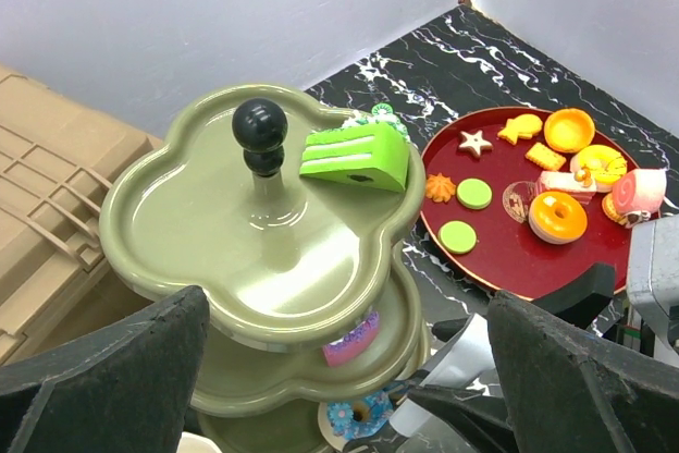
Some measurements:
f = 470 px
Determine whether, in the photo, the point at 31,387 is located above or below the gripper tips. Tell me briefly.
The point at 31,387 appears below the gripper tips in the photo.
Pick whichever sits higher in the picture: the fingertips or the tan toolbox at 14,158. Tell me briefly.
In the picture, the tan toolbox at 14,158 appears higher than the fingertips.
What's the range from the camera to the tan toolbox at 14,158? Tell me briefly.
Approximately 356 mm.
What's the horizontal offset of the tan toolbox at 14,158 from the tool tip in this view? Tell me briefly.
Best guess: 257 mm to the left.
